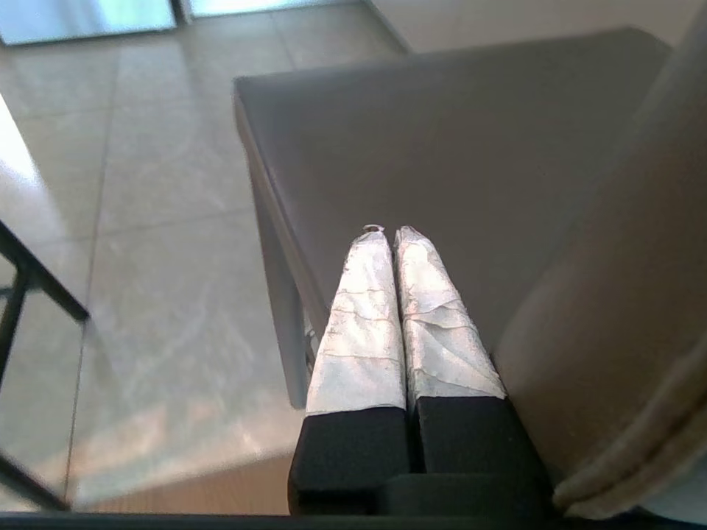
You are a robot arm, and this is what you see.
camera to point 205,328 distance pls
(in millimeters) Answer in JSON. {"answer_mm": 914}
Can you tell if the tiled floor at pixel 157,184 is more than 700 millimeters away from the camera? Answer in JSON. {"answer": true}
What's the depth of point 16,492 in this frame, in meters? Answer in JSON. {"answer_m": 0.619}
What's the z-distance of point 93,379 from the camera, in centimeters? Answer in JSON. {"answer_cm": 84.1}
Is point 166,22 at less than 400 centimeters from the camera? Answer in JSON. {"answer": true}
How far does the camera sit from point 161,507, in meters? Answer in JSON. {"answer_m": 0.707}
